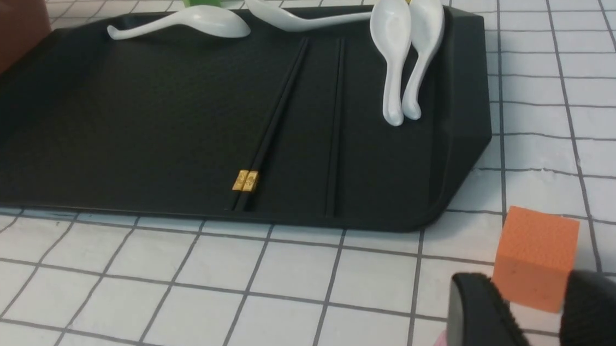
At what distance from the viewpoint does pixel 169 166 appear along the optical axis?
0.411 m

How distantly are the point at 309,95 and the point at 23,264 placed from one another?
0.861ft

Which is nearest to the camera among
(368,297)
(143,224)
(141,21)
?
(368,297)

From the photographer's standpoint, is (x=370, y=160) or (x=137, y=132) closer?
(x=370, y=160)

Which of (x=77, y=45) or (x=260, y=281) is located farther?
(x=77, y=45)

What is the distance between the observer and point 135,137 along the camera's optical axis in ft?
1.513

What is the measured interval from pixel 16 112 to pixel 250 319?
1.121 feet

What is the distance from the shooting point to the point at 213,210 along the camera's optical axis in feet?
1.124

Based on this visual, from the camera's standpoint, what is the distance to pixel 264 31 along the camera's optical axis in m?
0.561

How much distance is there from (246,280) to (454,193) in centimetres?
13.9

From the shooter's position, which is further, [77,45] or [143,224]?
[77,45]

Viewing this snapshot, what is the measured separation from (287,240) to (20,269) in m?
0.200

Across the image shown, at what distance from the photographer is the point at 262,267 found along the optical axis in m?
0.309

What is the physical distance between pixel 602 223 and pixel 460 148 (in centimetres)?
9.1

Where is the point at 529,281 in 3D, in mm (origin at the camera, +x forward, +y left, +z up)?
(243, -111, -54)

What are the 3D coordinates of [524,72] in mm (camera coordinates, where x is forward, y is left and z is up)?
(407, -178, 83)

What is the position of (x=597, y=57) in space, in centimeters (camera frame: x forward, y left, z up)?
(40.0, -23.5, 9.4)

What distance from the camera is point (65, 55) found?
1.753 feet

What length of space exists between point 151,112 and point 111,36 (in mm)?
172

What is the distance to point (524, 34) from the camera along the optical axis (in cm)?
44.9

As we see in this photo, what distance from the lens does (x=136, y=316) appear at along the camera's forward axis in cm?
30.1

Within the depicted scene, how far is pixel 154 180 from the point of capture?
40.0 centimetres

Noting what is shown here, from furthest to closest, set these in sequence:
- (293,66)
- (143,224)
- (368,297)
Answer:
(293,66) → (143,224) → (368,297)
